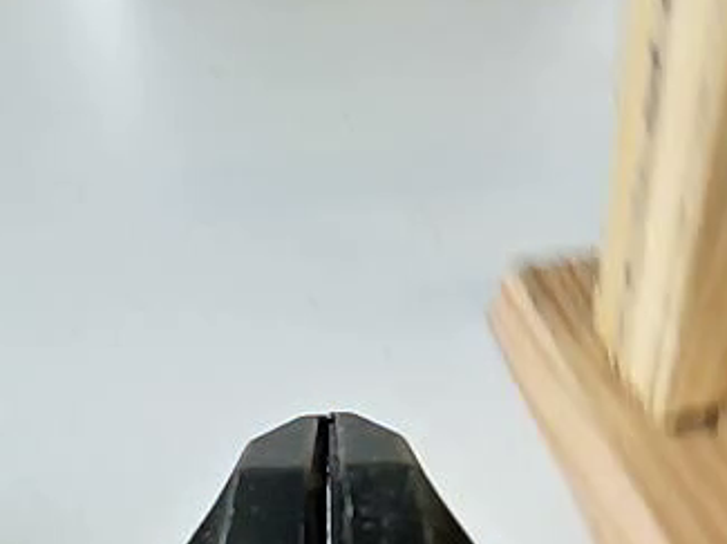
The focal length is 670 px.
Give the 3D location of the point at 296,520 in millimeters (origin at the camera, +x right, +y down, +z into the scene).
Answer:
(-7, 26, 67)

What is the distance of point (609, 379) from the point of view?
17.5 centimetres

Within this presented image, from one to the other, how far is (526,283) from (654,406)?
0.164 feet

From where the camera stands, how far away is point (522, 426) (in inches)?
7.48

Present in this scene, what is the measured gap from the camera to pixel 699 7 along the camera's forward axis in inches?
4.94

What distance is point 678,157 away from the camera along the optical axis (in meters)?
0.138

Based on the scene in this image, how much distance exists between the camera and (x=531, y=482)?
17.6cm

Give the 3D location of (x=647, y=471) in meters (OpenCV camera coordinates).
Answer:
(0.064, 0.045, 0.154)

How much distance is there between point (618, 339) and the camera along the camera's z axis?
0.568 feet

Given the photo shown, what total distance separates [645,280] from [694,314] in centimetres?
1.2

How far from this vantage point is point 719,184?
0.449ft

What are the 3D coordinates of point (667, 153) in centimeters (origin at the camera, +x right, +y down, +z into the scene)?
(5.7, -2.1, 14.0)

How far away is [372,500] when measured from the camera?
0.070 m

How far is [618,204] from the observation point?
0.158 metres

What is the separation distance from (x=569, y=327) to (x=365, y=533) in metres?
0.134
